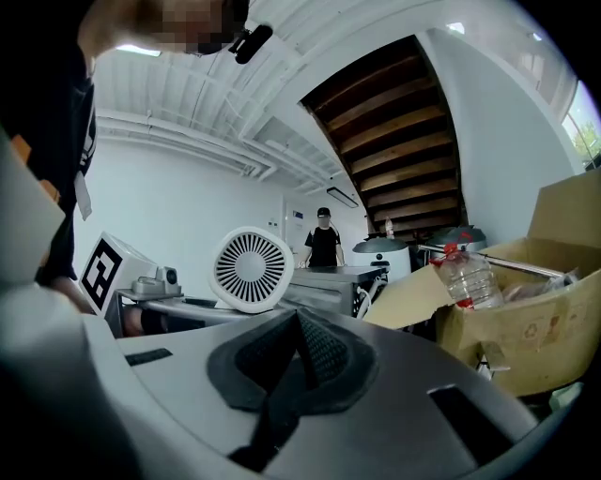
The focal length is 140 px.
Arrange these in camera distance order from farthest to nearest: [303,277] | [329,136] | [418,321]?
1. [329,136]
2. [303,277]
3. [418,321]

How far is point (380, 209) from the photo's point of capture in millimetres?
1928

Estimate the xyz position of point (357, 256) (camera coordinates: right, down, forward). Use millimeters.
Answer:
(515, 179, 1208)

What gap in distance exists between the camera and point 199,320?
0.285 ft

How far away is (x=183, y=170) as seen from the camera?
1.442 meters

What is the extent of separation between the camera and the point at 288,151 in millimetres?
1717

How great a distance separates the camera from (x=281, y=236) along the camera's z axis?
2445 millimetres

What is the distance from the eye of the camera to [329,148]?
5.578 feet

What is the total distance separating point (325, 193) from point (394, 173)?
211.5cm

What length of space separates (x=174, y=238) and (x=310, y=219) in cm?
240.0

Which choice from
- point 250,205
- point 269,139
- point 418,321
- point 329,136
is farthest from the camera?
point 250,205

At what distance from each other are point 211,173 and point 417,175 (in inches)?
102.63

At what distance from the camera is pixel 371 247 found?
1.134m

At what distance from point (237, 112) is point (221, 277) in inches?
75.07

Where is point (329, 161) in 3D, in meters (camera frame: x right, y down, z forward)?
(0.524, -1.349, 2.337)

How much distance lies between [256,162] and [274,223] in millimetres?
1017

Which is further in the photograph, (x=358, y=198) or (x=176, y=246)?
(x=358, y=198)

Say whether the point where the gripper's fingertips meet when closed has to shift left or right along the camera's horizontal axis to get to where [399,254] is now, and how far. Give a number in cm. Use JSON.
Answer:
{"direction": "right", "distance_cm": 82.0}

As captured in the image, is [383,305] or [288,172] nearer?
[383,305]

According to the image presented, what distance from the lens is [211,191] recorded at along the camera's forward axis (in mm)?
1713

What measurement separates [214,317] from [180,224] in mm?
1942

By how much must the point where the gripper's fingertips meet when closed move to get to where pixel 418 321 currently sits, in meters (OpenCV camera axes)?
(0.253, 0.123, 0.109)

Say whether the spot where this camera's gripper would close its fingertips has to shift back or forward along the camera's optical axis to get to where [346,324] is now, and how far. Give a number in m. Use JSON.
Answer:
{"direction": "back", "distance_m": 0.031}

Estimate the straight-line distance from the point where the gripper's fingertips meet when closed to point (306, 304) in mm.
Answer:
579

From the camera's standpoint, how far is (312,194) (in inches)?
121.98

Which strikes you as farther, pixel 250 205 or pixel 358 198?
pixel 358 198

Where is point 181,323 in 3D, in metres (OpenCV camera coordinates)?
(-0.095, 0.070, 0.082)
